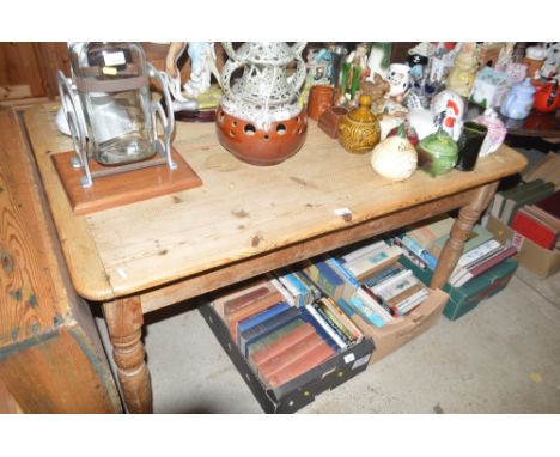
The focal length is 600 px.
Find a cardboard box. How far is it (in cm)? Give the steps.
Position in the image: (300, 383)
Endpoints: (224, 349), (364, 370)
Size in pixels = √((364 − 224)² + (370 − 349)²) = 142 px
Real size ≈ 42.5 cm
Distance from the camera = focal length × real size ÷ size in pixels = 600 × 42.5 ÷ 142 = 179.6 cm
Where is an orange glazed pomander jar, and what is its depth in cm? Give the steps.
Position in the image: (262, 103)
Endpoints: (259, 164), (265, 43)
Size in pixels = √((265 − 259)² + (164 − 43)²) = 121 px
Real size ≈ 29.5 cm
Distance from the camera = focal length × real size ÷ size in pixels = 600 × 29.5 ÷ 121 = 146.3 cm
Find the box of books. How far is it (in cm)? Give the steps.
Position in the image: (287, 339)
Endpoints: (212, 300), (355, 375)
Size in pixels = √((355 − 212)² + (375 − 300)²) = 161 px
Real size ≈ 49.8 cm
Distance from the camera = focal length × real size ÷ size in pixels = 600 × 49.8 ÷ 161 = 185.6 cm
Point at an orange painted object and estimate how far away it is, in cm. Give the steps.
Position in the image: (261, 139)
Endpoints: (218, 135), (304, 140)
Size in pixels = √((304 − 218)² + (140 − 135)²) = 86 px
Real size ≈ 21.4 cm
Distance from the camera = focal length × real size ÷ size in pixels = 600 × 21.4 ÷ 86 = 149.3 cm
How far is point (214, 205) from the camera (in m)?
1.41
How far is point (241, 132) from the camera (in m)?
1.46
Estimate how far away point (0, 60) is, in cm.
244.6
